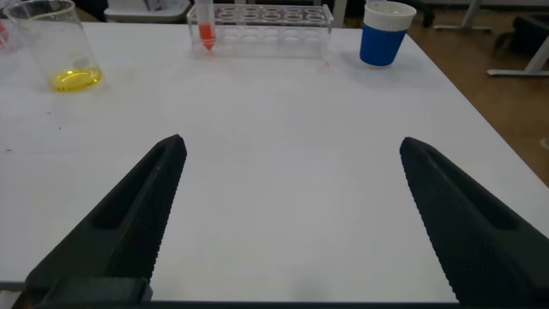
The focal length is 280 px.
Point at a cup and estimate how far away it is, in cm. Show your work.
Position in the image: (46, 21)
Opposite edges: (34, 56), (81, 26)
Apparent span = √((81 − 34)² + (56 − 26)²) = 56 px
Real span ≈ 7.5 cm
Depth = focal length × real span / apparent span = 280 × 7.5 / 56 = 37.5 cm
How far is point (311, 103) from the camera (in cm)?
40.4
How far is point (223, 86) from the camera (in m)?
0.433
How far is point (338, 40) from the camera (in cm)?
56.9
